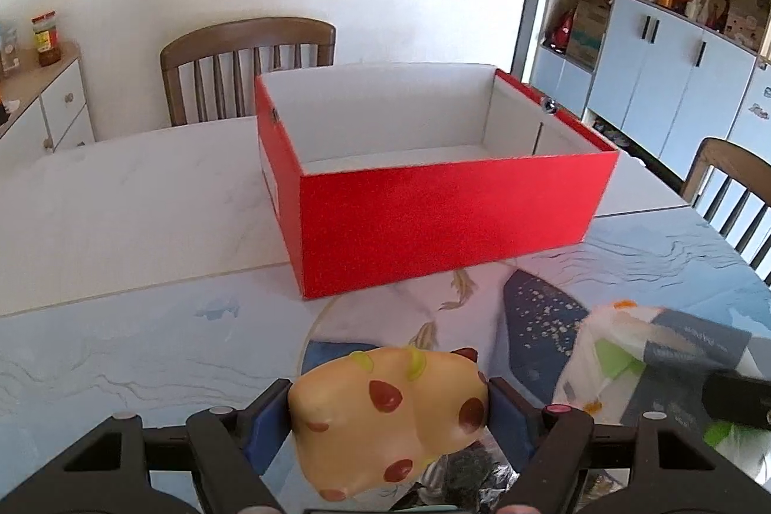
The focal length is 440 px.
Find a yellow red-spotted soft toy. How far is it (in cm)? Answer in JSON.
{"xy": [376, 417], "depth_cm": 12.6}
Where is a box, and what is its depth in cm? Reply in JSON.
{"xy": [399, 172], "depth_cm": 26.9}
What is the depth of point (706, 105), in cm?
160.9
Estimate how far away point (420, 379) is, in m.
0.14
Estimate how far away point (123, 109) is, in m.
0.98
